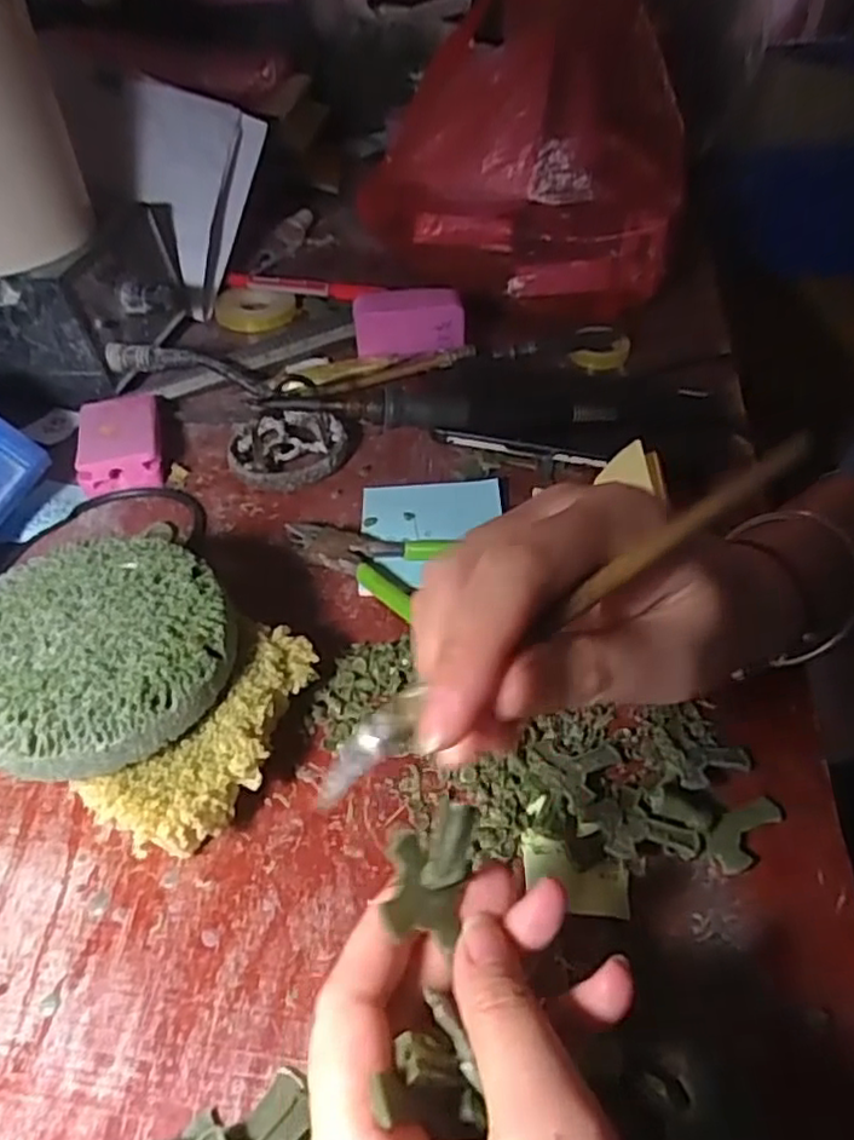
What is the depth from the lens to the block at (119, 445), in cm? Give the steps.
Opposite edges: (119, 396), (119, 492)
True size parallel to the image plane ≈ 5.7 cm
Size in the image = 492 - 396 = 96 px
Focal length ≈ 760 px
Distance = focal length · true size / size in the image = 760 · 5.7 / 96 = 45.1 cm
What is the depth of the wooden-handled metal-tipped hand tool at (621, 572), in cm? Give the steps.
Opposite edges: (318, 790), (808, 435)
True size parallel to the image plane ≈ 15.6 cm
Size in the image = √((808 - 318)² + (790 - 435)²) = 605 px
Distance = focal length · true size / size in the image = 760 · 15.6 / 605 = 19.6 cm
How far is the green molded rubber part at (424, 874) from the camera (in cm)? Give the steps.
Opposite edges: (447, 799), (422, 933)
True size parallel to the image plane ≈ 3.9 cm
Size in the image = √((447 - 422)² + (933 - 799)²) = 136 px
Distance = focal length · true size / size in the image = 760 · 3.9 / 136 = 21.8 cm
